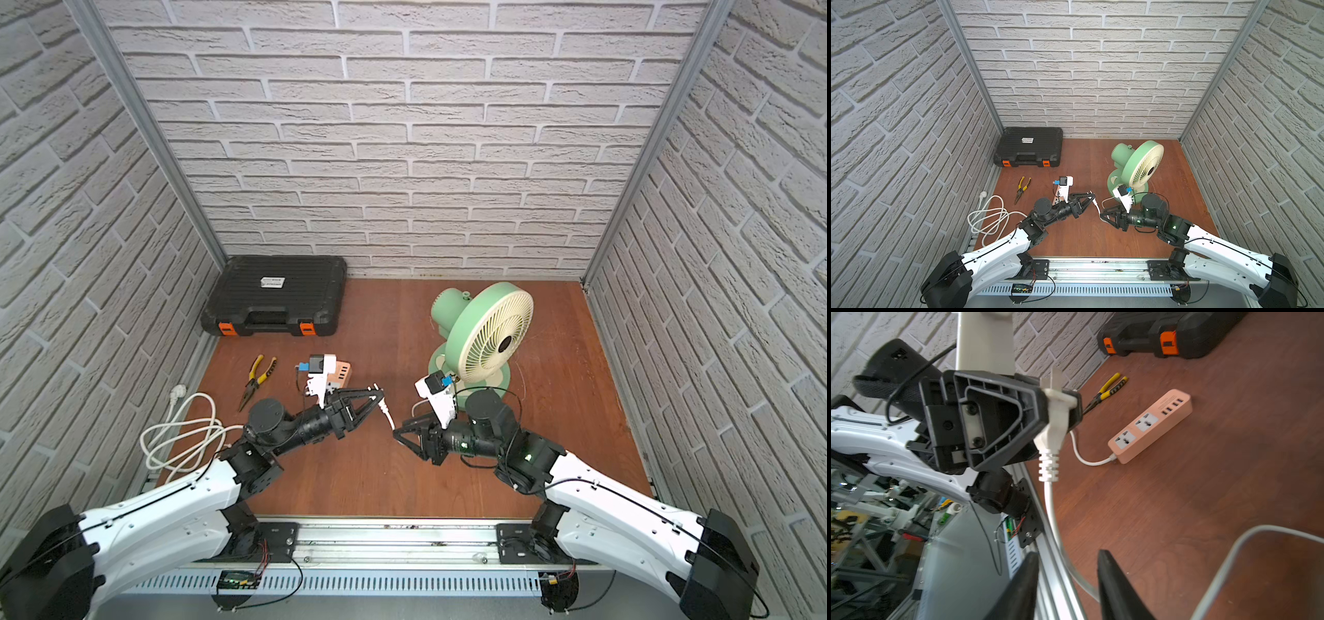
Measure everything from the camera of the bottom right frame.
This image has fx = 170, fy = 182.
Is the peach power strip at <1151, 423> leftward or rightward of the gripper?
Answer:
right
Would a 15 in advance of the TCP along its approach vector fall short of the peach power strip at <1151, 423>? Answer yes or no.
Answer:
no
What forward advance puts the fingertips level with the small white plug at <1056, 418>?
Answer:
4.5 cm
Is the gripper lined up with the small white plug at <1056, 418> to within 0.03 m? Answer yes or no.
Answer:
no
